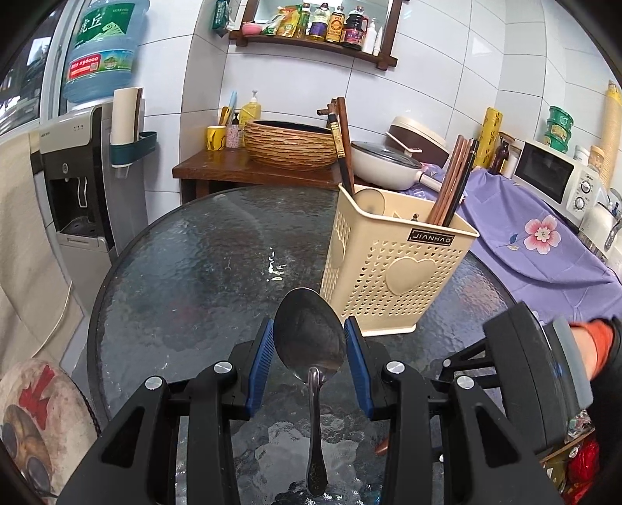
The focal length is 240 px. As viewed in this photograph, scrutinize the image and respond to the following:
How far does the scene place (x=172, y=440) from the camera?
5.2 cm

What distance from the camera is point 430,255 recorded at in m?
0.20

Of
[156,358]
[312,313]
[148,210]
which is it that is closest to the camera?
[312,313]

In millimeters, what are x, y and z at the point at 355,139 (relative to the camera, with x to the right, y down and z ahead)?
(224, -602, 1056)

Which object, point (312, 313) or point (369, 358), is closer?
point (369, 358)

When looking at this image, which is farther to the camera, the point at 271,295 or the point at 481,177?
the point at 481,177

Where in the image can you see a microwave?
(556, 178)

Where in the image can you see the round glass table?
(202, 264)

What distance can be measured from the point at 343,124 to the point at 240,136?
87.0 cm

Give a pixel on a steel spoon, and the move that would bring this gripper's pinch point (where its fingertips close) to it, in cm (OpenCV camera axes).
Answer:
[311,342], offset (0.1, 0.4, -1.9)

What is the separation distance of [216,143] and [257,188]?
1.620ft

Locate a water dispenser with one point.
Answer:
(74, 178)

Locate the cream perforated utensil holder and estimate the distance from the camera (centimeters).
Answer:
(392, 268), 20.3 centimeters

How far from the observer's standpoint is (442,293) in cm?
36.8

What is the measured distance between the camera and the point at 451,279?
410 mm

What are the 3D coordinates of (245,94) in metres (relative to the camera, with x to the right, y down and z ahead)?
(-0.304, -0.781, 0.887)

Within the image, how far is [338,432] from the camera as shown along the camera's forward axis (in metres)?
0.17

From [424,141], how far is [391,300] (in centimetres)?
89.4

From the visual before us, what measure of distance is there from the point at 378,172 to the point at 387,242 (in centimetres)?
63.7

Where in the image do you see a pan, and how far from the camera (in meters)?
[385,163], 0.705 meters

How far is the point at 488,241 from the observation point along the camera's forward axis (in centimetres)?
66.1

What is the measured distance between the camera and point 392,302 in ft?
0.78

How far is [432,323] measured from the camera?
30.5cm
